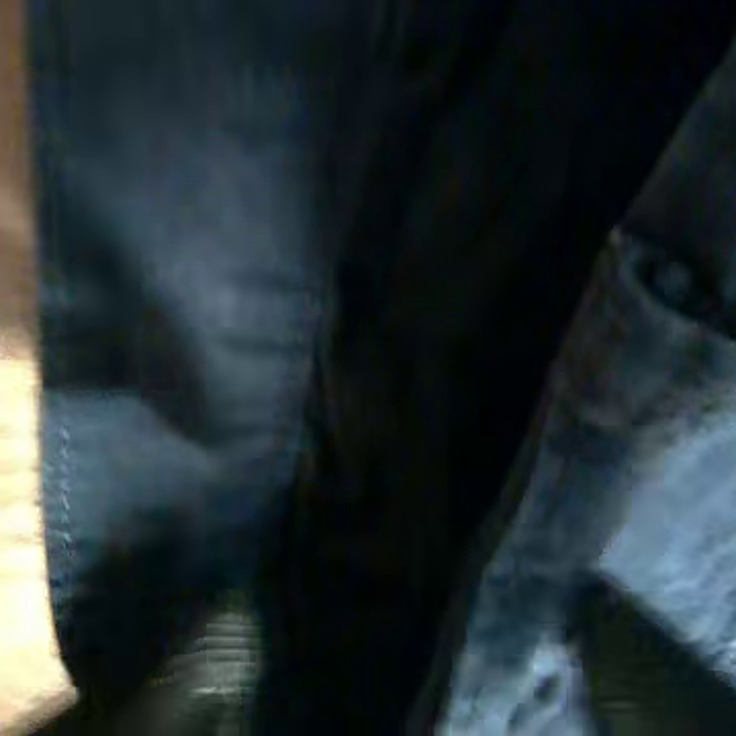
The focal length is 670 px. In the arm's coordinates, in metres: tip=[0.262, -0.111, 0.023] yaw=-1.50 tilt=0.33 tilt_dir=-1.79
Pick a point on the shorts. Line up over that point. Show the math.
Shorts: pixel (201, 307)
Where the gripper would land: (355, 484)
Gap right in the image ≈ -0.021 m
Gap up in the image ≈ 0.036 m
Image right, in the arm's axes = (cos(yaw), sin(yaw)) = (cos(-1.50), sin(-1.50)) = (0.071, -0.997)
Image up, in the arm's axes = (-sin(yaw), cos(yaw)) = (0.997, 0.071)
Move = gap right * image right + gap up * image up = -0.021 * (0.071, -0.997) + 0.036 * (0.997, 0.071) = (0.034, 0.023) m
Goal = tip + move = (0.262, -0.111) + (0.034, 0.023) = (0.296, -0.088) m
Length of the move = sqrt(0.034^2 + 0.023^2) = 0.041 m
Lined up already (within 0.02 m)? 0.041 >= 0.02, so no
